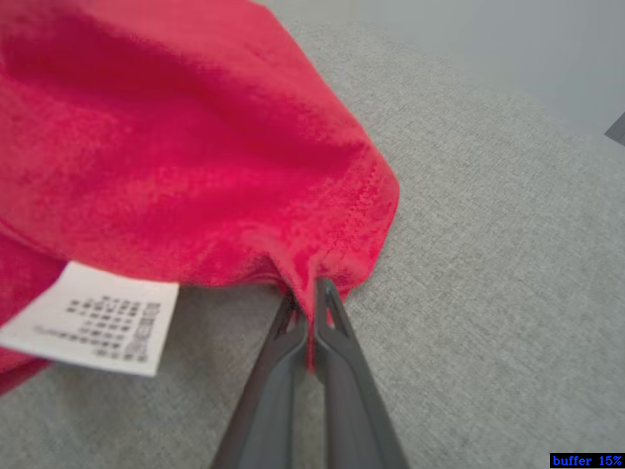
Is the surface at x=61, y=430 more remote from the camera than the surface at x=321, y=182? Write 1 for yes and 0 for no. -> 0
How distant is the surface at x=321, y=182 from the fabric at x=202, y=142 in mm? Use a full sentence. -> The fabric at x=202, y=142 and the surface at x=321, y=182 are 48 mm apart.
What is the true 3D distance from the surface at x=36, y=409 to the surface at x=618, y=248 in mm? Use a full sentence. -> The 3D distance between the surface at x=36, y=409 and the surface at x=618, y=248 comes to 237 mm.
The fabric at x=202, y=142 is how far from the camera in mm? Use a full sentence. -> The z-distance from the camera to the fabric at x=202, y=142 is 121 mm.
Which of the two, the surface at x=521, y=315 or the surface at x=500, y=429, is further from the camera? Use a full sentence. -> For the surface at x=521, y=315 versus the surface at x=500, y=429, the deeper object is the surface at x=521, y=315.
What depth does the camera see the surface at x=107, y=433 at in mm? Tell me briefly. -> The scene depth at the surface at x=107, y=433 is 86 mm.
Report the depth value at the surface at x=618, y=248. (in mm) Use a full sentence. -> From the viewpoint of this photo, the surface at x=618, y=248 is 151 mm away.
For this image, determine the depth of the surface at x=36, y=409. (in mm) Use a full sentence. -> Judging by eye, the surface at x=36, y=409 is 87 mm from the camera.
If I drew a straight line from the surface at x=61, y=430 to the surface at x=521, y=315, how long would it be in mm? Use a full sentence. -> As the crow flies, the surface at x=61, y=430 to the surface at x=521, y=315 is 154 mm.
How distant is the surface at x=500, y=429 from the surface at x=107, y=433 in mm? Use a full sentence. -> As the crow flies, the surface at x=107, y=433 to the surface at x=500, y=429 is 114 mm.
